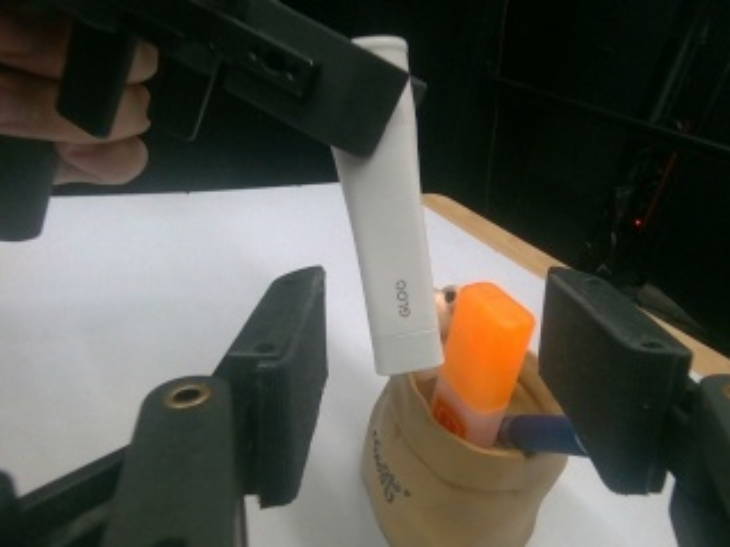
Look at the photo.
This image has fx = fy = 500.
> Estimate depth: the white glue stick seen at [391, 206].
12.9 cm
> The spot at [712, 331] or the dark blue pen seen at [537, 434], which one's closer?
The dark blue pen seen at [537, 434]
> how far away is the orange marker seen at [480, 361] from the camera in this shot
15.4 cm
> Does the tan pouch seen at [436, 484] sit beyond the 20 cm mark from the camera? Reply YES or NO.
NO
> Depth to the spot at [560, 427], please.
12.9 cm
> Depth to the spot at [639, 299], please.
203.8 cm
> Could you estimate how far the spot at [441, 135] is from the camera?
148.0 cm
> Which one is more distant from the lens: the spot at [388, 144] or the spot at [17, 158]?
The spot at [17, 158]
